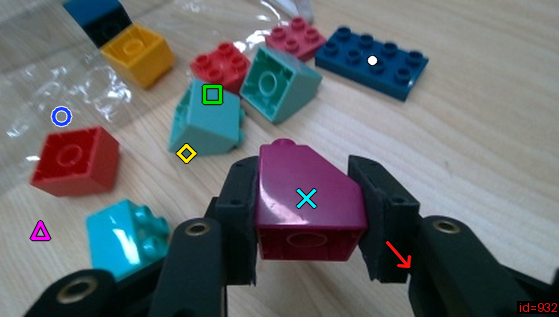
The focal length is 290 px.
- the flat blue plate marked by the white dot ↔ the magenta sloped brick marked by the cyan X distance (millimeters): 121
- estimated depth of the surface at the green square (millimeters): 158
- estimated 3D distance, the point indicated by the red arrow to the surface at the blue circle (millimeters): 226
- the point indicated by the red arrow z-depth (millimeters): 73
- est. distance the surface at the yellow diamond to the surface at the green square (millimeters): 37
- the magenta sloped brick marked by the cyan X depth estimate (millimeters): 87
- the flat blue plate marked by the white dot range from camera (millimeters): 172
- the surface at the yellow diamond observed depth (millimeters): 164
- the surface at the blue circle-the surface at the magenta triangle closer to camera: surface at the magenta triangle
